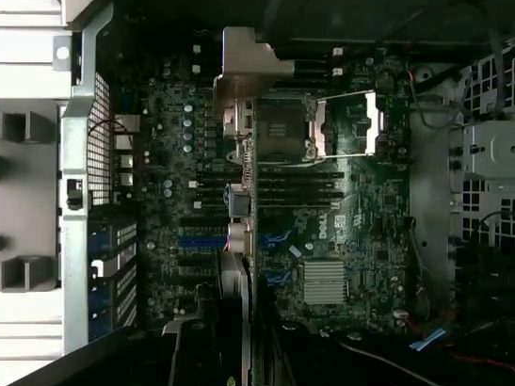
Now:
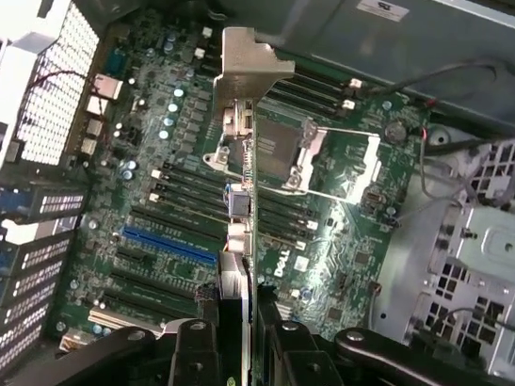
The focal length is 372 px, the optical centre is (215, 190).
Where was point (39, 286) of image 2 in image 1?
[129, 309]
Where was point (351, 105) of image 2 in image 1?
[340, 72]
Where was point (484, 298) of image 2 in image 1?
[507, 199]
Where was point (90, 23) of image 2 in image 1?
[101, 74]
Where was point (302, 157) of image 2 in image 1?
[312, 129]
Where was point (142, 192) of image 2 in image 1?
[184, 204]
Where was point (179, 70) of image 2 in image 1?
[181, 89]
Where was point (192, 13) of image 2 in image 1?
[178, 36]
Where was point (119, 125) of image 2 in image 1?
[146, 153]
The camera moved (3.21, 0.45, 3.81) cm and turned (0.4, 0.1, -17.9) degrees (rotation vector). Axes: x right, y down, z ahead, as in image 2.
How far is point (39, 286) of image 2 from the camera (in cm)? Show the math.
Match in image 1: (129, 309)
Lens distortion: small
Corrected for the turn = (129, 309) rotated by (-0.4, -0.1, 17.9) degrees = (95, 279)
Shift in x = 95 - 39 = 56 px
Pixels from centre = 95 - 215 = -120 px
Depth = (focal length * move right - pixels from centre * move ahead) / shift = (372 * 3.21 - (-120) * 3.81) / 56 = (1194.12 - (-457.2)) / 56 = 1651.32 / 56 = 29.5 cm
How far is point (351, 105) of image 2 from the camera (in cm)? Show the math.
Match in image 1: (340, 72)
Lens distortion: small
Corrected for the turn = (340, 72) rotated by (-0.4, -0.1, 17.9) degrees = (369, 119)
Shift in x = 369 - 351 = 18 px
Pixels from centre = 369 - 215 = 154 px
Depth = (focal length * move right - pixels from centre * move ahead) / shift = (372 * 3.21 - 154 * 3.81) / 18 = (1194.12 - 586.74) / 18 = 607.38 / 18 = 33.7 cm
